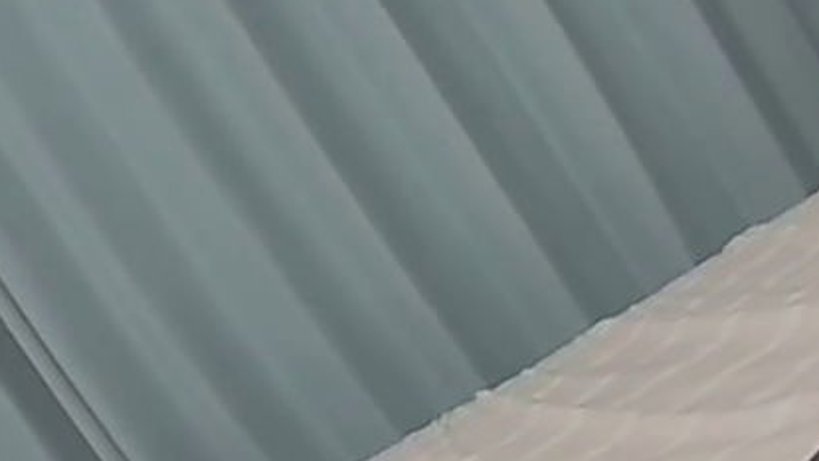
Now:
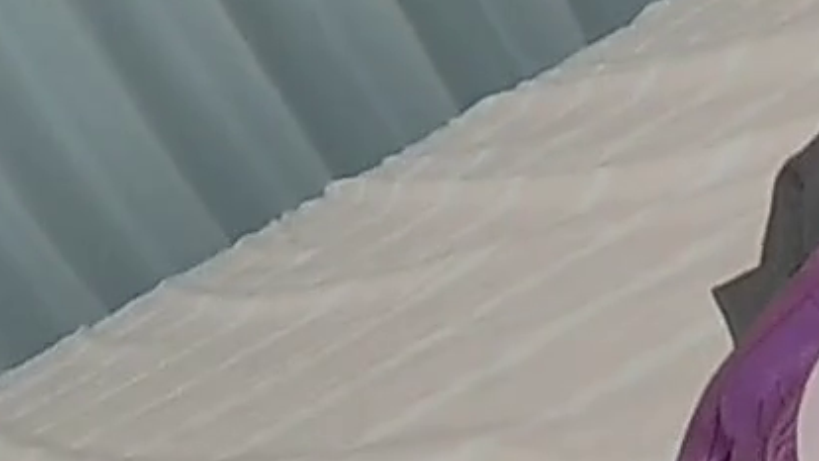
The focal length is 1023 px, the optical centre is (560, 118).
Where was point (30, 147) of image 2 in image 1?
[219, 349]
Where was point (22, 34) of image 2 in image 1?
[210, 257]
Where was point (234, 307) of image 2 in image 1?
out of view
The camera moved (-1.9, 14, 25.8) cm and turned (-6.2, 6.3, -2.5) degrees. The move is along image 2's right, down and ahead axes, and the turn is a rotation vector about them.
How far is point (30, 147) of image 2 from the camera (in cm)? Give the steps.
Match in image 1: (219, 349)
Lens distortion: too large to triangulate
Estimated depth: about 132.5 cm
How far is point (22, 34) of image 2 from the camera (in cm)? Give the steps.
Match in image 1: (210, 257)
Lens distortion: too large to triangulate
Estimated depth: about 129.1 cm
